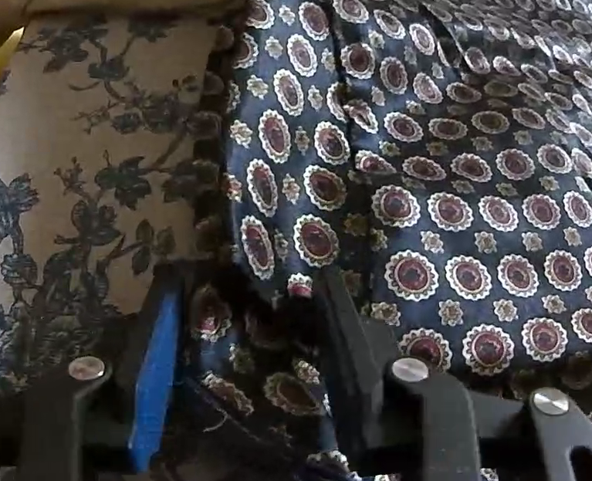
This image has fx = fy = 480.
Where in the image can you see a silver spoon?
This image doesn't seem to have a silver spoon in it.
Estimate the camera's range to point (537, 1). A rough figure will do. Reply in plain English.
In this image, the depth of point (537, 1) is roughly 273 millimeters.
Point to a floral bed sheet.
(76, 148)
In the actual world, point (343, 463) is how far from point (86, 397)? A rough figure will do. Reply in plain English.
Point (343, 463) and point (86, 397) are 55 millimeters apart.
